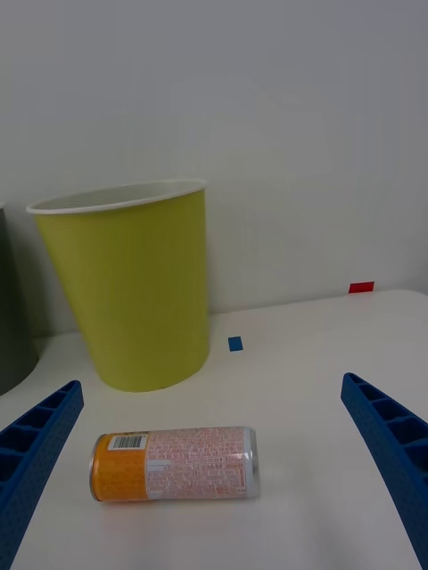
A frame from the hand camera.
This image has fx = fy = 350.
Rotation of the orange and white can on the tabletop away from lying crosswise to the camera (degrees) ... 1°
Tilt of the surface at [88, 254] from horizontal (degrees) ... 82°
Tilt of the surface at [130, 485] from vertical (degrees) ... 17°
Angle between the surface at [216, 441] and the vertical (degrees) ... 85°
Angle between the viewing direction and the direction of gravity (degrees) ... 68°
